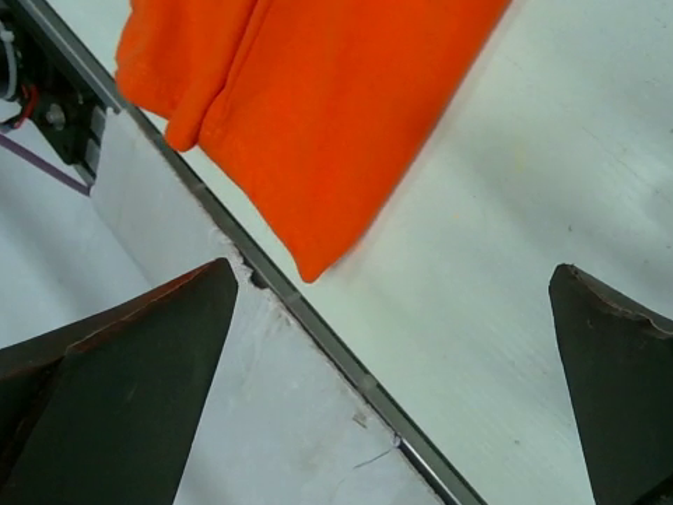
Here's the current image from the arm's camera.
Question: Tell me the along-axis distance from the gripper's tips to the orange-red t-shirt at column 330, row 39. Answer in inches.
Answer: 5.2

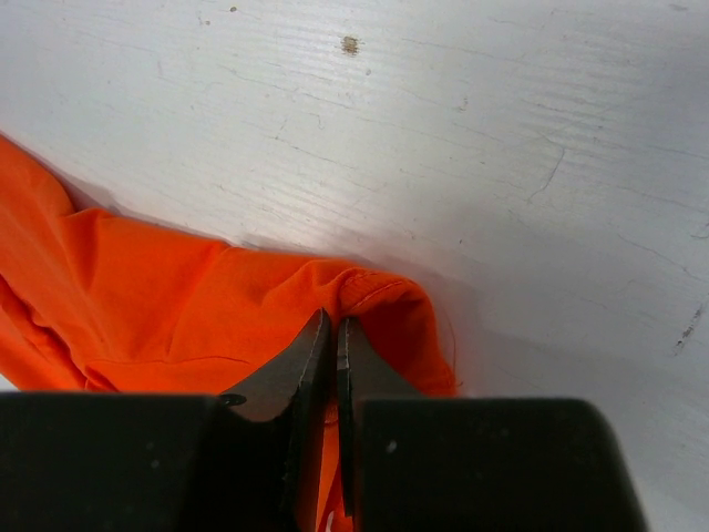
Question: Tell me the along-axis distance from the gripper's tips to the orange cloth at column 167, row 287. Answer in inches.
Answer: 1.8

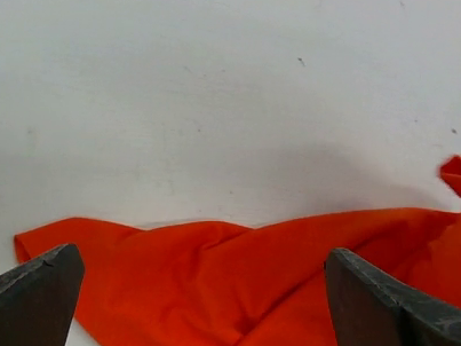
Question: Tell me the along-axis distance from the gripper's tips to the shirt at column 260, row 295. Answer in inches.
Answer: 4.1

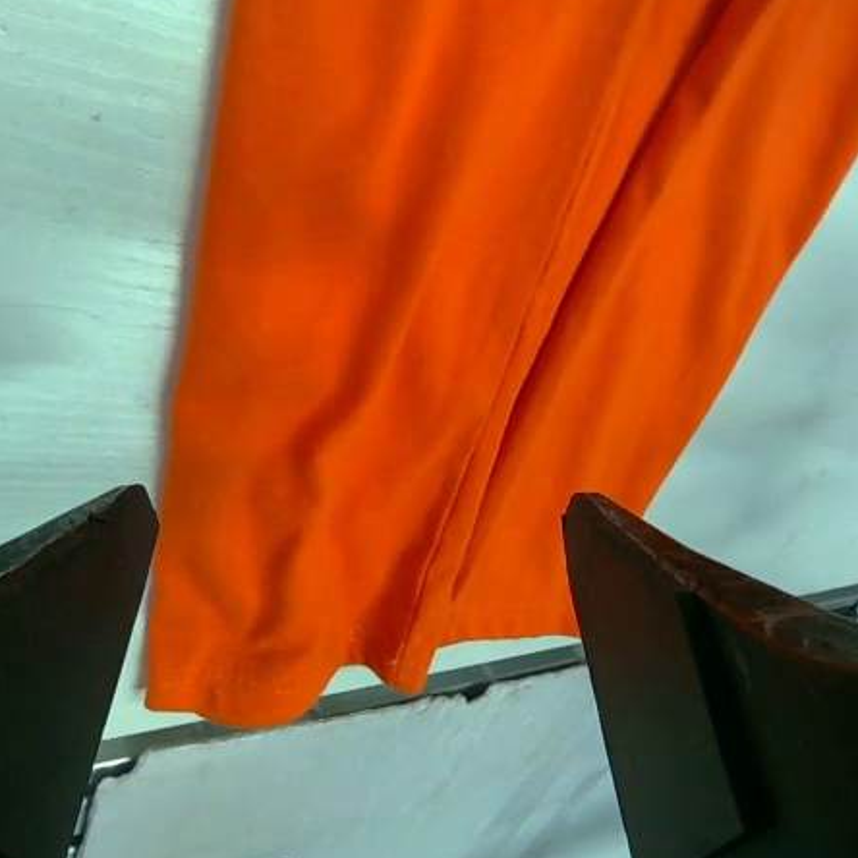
Question: Tell me the along-axis distance from the gripper's tips to the orange-red t-shirt at column 513, row 300. Answer in inches.
Answer: 3.5

